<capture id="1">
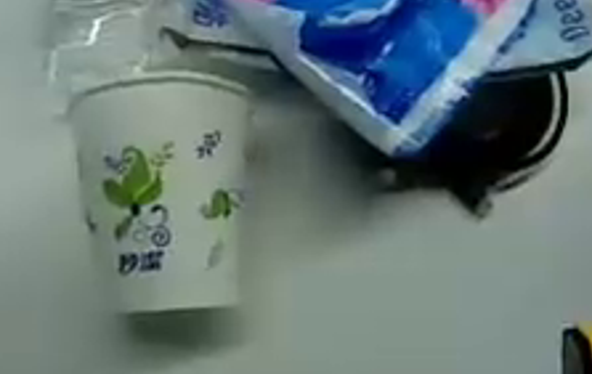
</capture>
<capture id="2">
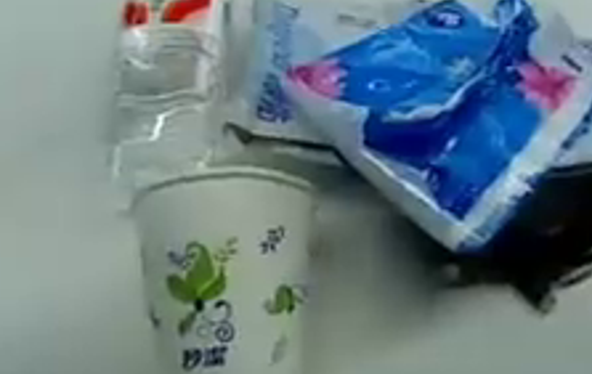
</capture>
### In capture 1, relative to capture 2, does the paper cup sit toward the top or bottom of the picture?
top

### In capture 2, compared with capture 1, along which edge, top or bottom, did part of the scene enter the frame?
top

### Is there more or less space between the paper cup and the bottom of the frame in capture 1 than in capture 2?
more

